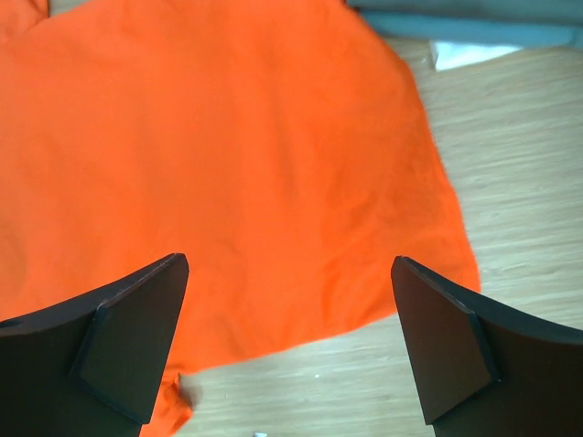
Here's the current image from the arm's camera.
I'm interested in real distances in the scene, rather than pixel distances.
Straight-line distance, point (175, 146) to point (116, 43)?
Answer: About 5.3 inches.
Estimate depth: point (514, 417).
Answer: About 2.8 inches.
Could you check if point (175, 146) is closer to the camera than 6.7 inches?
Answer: No.
